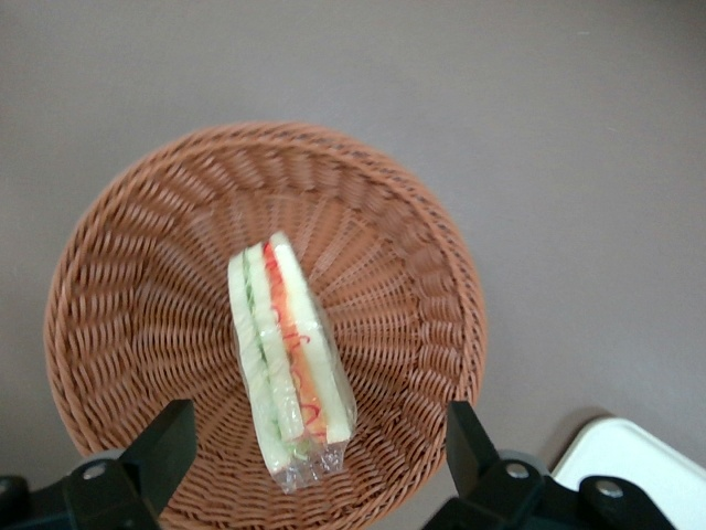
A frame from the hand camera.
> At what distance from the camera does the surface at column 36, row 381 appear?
I'd estimate 12.9 in.
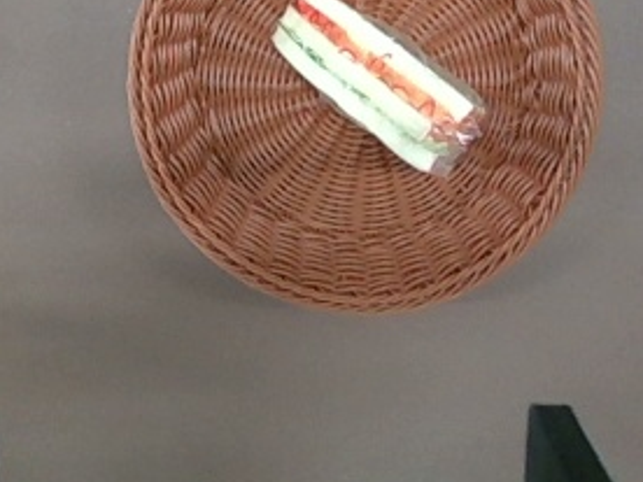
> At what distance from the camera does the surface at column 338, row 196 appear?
I'd estimate 24.4 in.
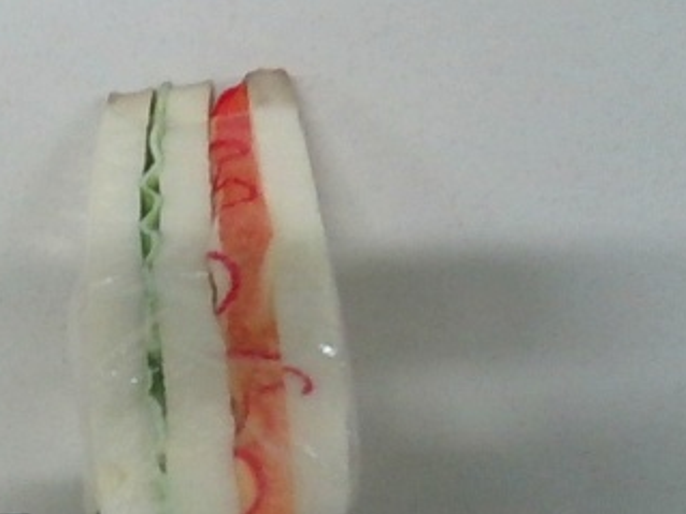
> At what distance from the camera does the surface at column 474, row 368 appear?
I'd estimate 9.1 in.
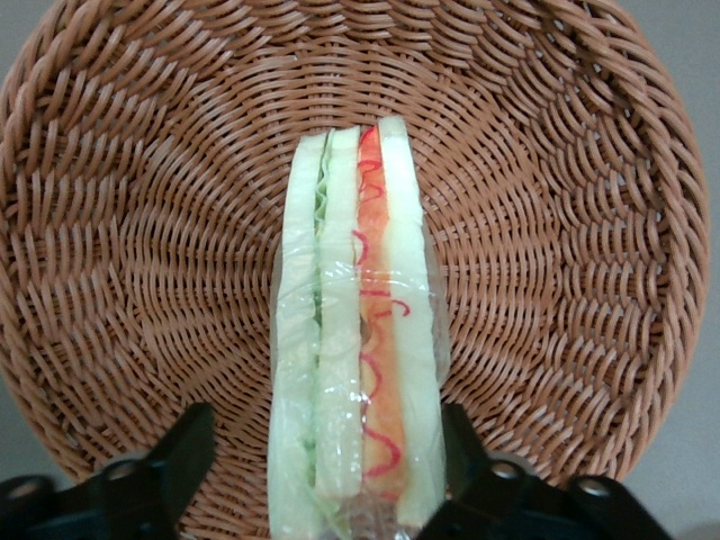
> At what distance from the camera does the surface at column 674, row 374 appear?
I'd estimate 6.8 in.
